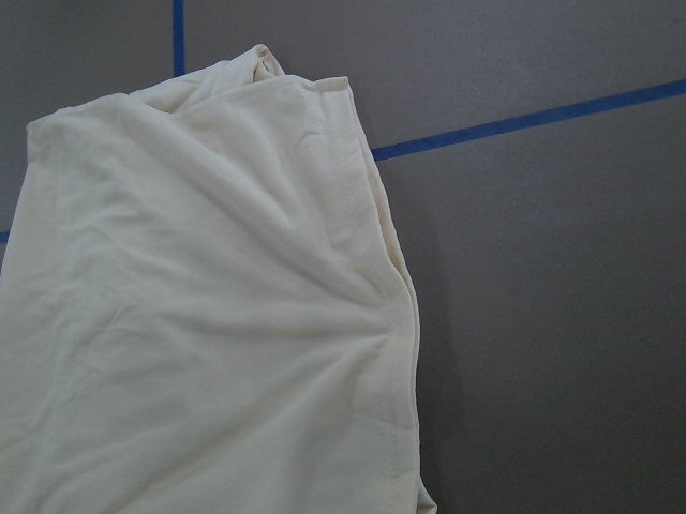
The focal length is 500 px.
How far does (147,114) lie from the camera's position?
1.215ft

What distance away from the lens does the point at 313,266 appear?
0.322 m

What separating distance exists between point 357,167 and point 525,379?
0.165m

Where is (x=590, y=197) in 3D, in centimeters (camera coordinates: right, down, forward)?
(15.1, -3.6, 30.5)

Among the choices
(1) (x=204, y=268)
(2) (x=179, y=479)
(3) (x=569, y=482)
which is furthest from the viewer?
(1) (x=204, y=268)

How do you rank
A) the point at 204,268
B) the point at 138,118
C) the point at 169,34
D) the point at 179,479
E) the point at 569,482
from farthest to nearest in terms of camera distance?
the point at 169,34 > the point at 138,118 > the point at 204,268 > the point at 179,479 > the point at 569,482

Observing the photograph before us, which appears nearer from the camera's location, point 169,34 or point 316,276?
point 316,276

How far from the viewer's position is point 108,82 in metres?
0.423

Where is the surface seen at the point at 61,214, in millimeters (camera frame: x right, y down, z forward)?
(-213, -31, 374)

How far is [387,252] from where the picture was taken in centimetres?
31.3

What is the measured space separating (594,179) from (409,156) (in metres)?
0.117

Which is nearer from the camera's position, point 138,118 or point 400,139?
point 400,139

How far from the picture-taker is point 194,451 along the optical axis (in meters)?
0.288

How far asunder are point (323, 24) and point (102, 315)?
276 millimetres

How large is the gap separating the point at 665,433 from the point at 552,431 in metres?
0.055

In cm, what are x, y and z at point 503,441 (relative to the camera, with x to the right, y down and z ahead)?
(8.6, 10.1, 26.8)

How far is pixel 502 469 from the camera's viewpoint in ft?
0.865

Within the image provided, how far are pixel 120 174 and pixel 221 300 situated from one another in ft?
0.431

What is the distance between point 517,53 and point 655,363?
0.223 m

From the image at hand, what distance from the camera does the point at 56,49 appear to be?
448mm

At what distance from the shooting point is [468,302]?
29.8 centimetres

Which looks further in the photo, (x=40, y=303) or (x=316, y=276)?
(x=40, y=303)

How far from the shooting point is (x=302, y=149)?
34.5cm
